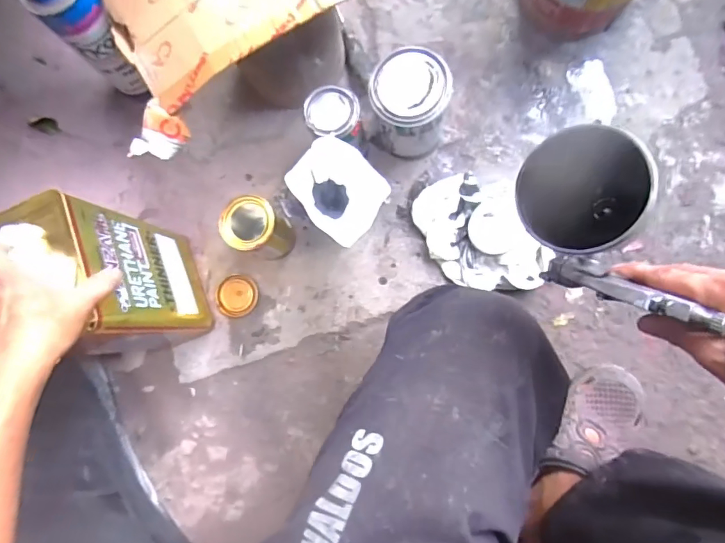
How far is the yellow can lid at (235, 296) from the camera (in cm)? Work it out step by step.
Edge pixels: (237, 274), (237, 317)
Physical span ≈ 6.8 cm
Apparent span = 317 - 274 = 43 px
Focal length ≈ 450 px
Depth = focal length · physical span / apparent span = 450 · 6.8 / 43 = 71.2 cm
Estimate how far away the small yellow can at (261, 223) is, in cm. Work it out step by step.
Edge pixels: (218, 229), (293, 229)
Physical span ≈ 10.8 cm
Apparent span = 293 - 218 = 75 px
Depth = focal length · physical span / apparent span = 450 · 10.8 / 75 = 64.8 cm
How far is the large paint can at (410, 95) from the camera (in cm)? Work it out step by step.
Edge pixels: (410, 46), (410, 159)
Physical span ≈ 16.0 cm
Apparent span = 159 - 46 = 113 px
Depth = focal length · physical span / apparent span = 450 · 16.0 / 113 = 63.7 cm
